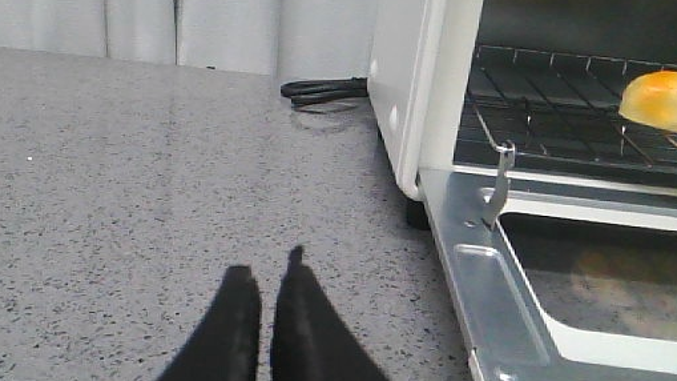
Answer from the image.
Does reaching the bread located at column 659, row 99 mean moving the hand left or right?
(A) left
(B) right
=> B
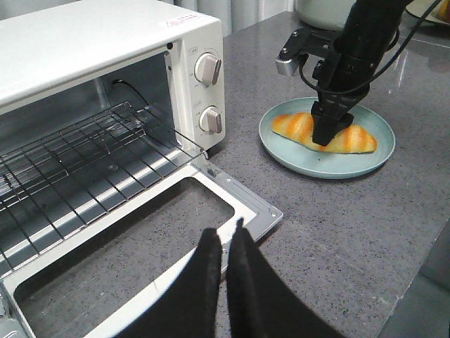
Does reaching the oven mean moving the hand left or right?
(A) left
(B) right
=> A
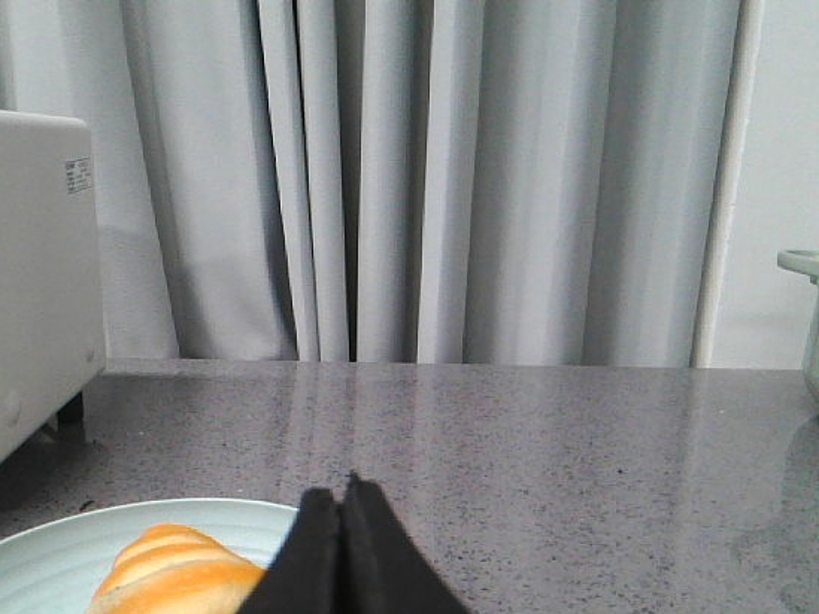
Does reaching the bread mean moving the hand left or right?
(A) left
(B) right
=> A
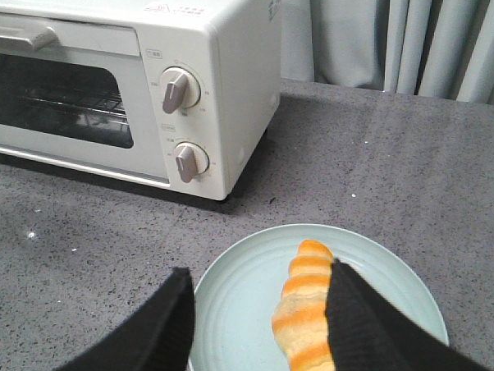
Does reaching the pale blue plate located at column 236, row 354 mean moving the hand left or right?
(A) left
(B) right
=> A
